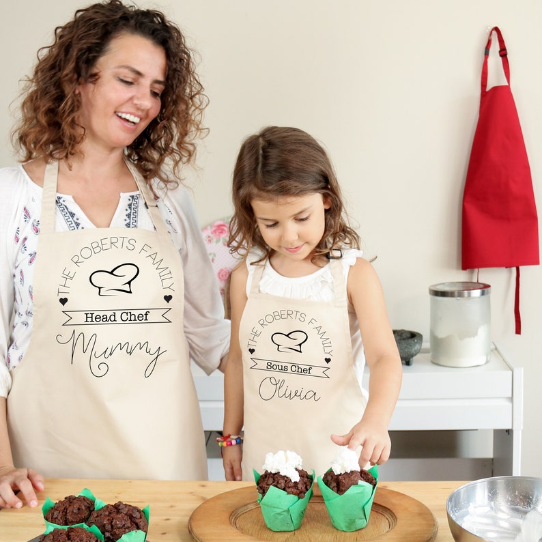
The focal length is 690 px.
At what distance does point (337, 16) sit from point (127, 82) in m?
1.48

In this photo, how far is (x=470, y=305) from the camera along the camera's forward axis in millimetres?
2500

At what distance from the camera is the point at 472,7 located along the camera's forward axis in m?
2.65

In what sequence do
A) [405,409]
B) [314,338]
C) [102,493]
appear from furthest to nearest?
[405,409]
[314,338]
[102,493]

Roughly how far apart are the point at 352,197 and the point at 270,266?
4.28 feet

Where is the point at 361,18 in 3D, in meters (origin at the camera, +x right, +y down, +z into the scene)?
(0.35, -0.98, 2.68)

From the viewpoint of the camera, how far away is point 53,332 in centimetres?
142

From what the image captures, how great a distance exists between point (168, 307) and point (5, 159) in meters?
1.68

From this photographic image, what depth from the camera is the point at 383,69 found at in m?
2.71

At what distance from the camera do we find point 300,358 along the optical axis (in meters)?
1.45

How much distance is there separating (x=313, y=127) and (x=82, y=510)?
2.05 meters

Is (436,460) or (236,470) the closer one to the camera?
(236,470)

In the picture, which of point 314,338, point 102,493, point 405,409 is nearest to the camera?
point 102,493

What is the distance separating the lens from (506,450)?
8.21ft

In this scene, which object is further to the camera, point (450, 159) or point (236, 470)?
point (450, 159)

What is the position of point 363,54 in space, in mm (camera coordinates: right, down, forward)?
(360, -841, 2697)

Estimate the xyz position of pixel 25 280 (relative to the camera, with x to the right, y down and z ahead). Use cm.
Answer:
(-50, 2, 143)

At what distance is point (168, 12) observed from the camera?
2.69 m

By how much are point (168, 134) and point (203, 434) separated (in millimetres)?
706

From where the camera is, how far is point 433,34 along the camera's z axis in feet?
8.77

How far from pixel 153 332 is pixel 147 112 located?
466 mm

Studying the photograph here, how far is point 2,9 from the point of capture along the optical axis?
2748mm
